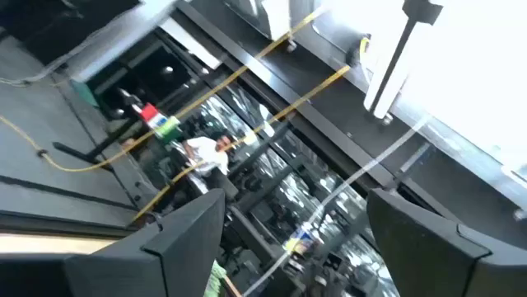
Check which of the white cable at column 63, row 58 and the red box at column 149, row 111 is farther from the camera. white cable
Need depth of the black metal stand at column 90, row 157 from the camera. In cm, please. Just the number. 298.2
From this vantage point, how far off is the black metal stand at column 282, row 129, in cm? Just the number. 363.0
